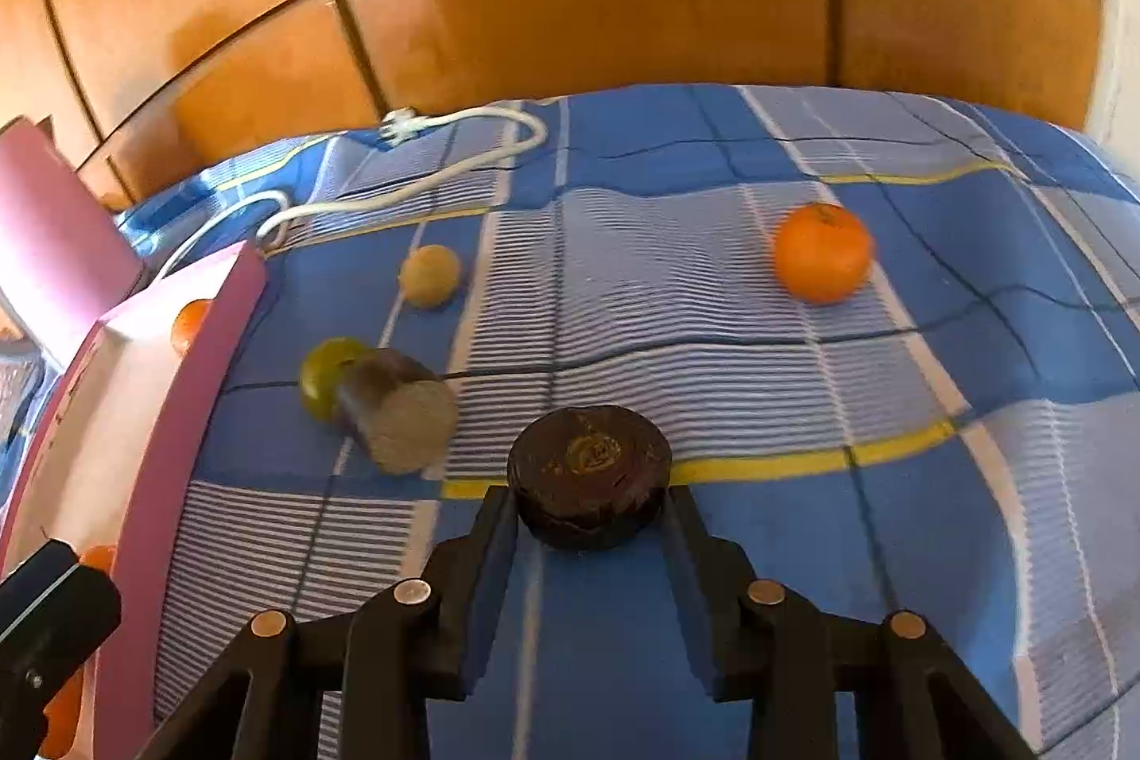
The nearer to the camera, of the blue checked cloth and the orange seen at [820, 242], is the blue checked cloth.
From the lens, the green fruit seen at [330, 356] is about 6.2 inches away.
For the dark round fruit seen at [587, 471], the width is 1.6 inches.
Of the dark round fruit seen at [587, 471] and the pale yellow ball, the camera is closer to the dark round fruit.
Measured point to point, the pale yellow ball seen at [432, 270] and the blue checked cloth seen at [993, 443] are 8.6 inches apart.
